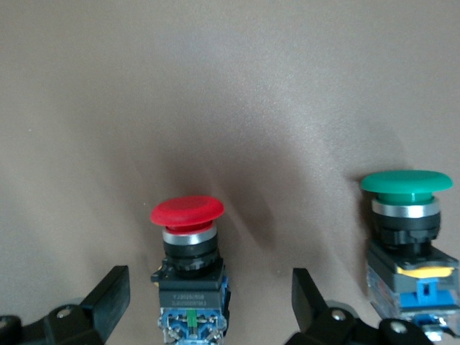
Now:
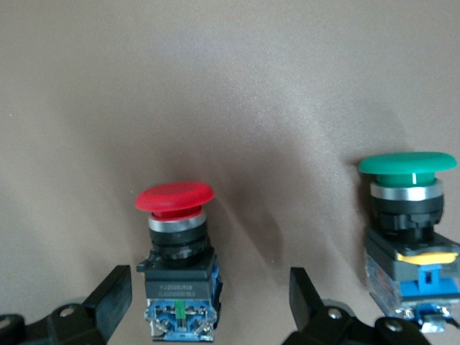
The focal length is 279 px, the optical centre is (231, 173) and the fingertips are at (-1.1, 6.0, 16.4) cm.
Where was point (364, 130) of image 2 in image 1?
[366, 148]
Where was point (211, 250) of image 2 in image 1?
[221, 261]
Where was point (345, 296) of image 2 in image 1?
[347, 302]
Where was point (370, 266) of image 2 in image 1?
[371, 277]
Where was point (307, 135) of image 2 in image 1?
[312, 152]
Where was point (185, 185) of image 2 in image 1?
[197, 200]
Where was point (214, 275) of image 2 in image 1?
[224, 285]
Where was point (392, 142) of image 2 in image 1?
[393, 160]
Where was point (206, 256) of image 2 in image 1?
[217, 267]
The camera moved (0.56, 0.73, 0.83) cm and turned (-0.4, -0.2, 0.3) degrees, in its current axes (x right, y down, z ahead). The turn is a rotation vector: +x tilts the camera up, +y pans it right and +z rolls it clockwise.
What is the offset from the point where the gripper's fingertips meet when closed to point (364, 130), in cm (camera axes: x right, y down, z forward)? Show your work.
Same point in image 1: (366, 148)
Lens distortion: small
Corrected for the turn = (366, 148) rotated by (0.4, 0.2, -0.3) degrees = (367, 145)
Shift in y = 145 - 130 = 15 px
Pixels from centre = 145 - 173 = -28 px
Depth = (focal length * move down - pixels from centre * move ahead) / shift = (279 * 0.73 - (-28) * 0.83) / 15 = (203.67 - (-23.24)) / 15 = 226.91 / 15 = 15.1 cm
Right of the camera = (x - centre x) * depth / focal length = (364 - 231) * 15.1 / 279 = 7.2 cm
Down from the camera = (y - centre y) * depth / focal length = (130 - 173) * 15.1 / 279 = -2.3 cm
Offset = (right, down, depth) - fingertips = (7.2, -2.3, 15.1) - (-1.1, 6.0, 16.4) = (8.3, -8.3, -1.3) cm
Between the fingers? no
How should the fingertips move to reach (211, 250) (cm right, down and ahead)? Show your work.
Same point in image 1: (221, 261)
Lens distortion: small
Corrected for the turn = (221, 261) rotated by (0.4, 0.2, -0.3) degrees = (222, 259)
Shift in x = 222 - 211 = 11 px
Pixels from centre = 222 - 231 = -9 px
Depth = (focal length * move right - pixels from centre * move ahead) / shift = (279 * 0.56 - (-9) * 0.83) / 11 = (156.24 - (-7.47)) / 11 = 163.71 / 11 = 14.9 cm
Right of the camera = (x - centre x) * depth / focal length = (211 - 231) * 14.9 / 279 = -1.1 cm
Down from the camera = (y - centre y) * depth / focal length = (250 - 173) * 14.9 / 279 = 4.1 cm
Offset = (right, down, depth) - fingertips = (-1.1, 4.1, 14.9) - (-1.1, 6.0, 16.4) = (0.0, -1.9, -1.5) cm
Between the fingers? no
